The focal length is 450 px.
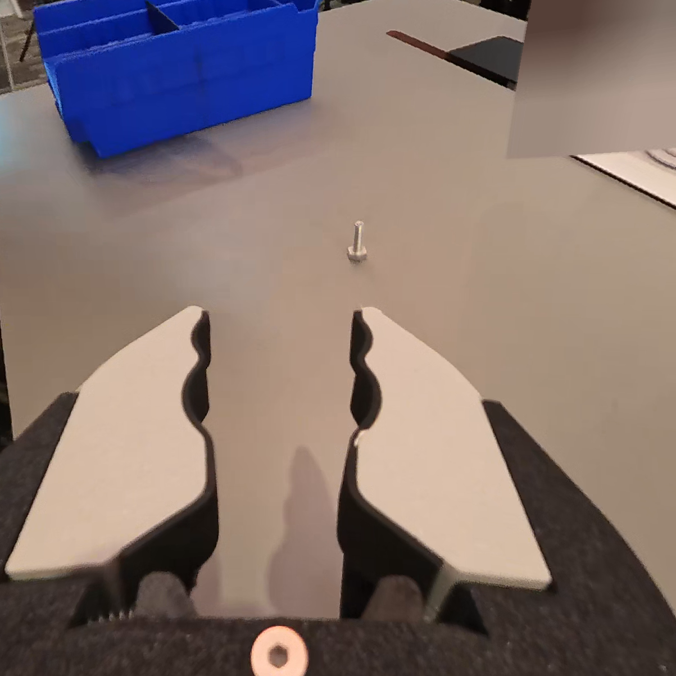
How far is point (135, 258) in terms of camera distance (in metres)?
0.366

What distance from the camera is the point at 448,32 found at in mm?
692

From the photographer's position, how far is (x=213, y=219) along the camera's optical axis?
15.81 inches

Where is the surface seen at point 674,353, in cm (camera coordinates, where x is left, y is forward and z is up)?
(-20.2, 31.0, -1.0)

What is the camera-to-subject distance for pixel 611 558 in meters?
0.069

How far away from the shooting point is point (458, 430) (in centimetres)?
8.8

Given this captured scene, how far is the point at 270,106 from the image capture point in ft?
1.761

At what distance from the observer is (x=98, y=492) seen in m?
0.066

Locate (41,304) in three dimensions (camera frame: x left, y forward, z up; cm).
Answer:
(23.7, 33.0, 2.6)

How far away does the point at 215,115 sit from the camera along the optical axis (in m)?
0.508

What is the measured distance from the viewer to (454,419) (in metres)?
0.091
